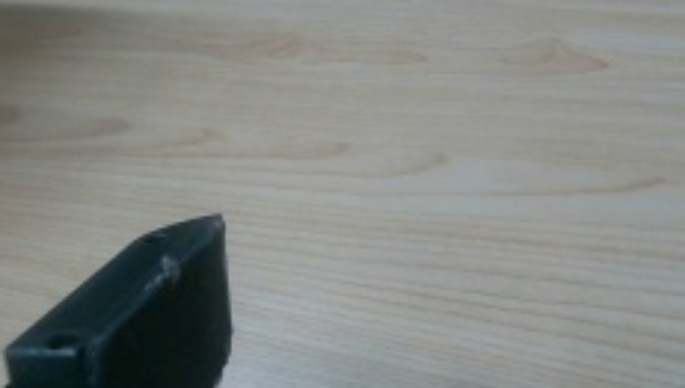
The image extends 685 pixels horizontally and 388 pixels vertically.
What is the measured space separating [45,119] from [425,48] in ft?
0.474

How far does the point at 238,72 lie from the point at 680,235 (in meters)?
0.172

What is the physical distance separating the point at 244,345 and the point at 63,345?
9.7 centimetres

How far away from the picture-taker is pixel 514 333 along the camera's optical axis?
14.8cm

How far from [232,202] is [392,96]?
70 millimetres

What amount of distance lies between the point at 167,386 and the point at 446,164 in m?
0.136

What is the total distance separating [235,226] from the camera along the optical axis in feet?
0.633

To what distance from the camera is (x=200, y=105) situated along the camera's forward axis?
0.804ft

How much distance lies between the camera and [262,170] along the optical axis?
0.693 ft

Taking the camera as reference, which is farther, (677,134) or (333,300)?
(677,134)

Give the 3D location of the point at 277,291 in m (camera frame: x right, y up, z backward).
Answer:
(-0.017, -0.026, -0.171)

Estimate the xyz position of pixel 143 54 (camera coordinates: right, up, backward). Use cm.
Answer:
(-8.1, 5.7, -28.1)

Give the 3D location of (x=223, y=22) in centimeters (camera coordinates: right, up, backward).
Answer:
(-5.1, 7.5, -29.4)

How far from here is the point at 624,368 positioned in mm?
137

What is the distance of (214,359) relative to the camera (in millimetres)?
92

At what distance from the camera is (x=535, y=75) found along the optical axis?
0.749 feet

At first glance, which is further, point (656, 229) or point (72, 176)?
point (72, 176)

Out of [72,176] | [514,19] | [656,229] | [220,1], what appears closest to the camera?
[656,229]

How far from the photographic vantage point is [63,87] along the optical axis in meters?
0.271

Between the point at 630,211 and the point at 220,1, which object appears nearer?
the point at 630,211

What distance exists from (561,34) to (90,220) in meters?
0.182

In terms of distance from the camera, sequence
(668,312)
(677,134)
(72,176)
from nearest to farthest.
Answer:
(668,312) → (677,134) → (72,176)

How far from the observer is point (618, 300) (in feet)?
0.494
